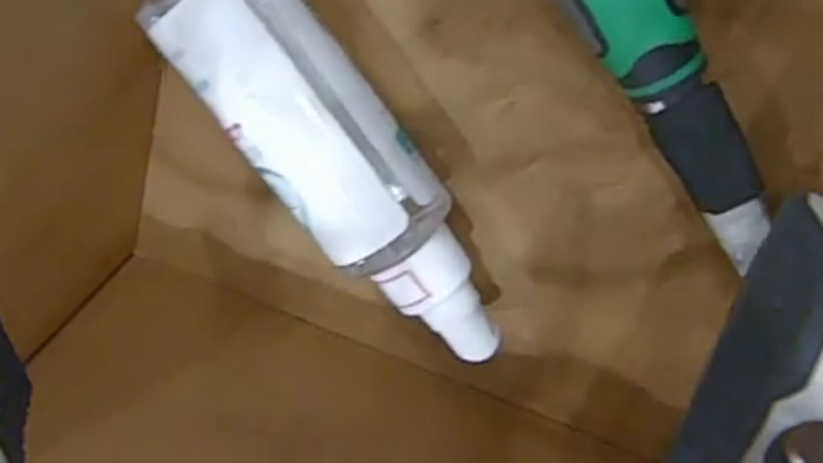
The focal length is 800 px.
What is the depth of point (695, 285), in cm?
25.6
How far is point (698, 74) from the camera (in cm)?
21.0
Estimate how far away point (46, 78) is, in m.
0.207
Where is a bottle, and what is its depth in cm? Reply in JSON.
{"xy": [226, 20], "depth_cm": 21.4}
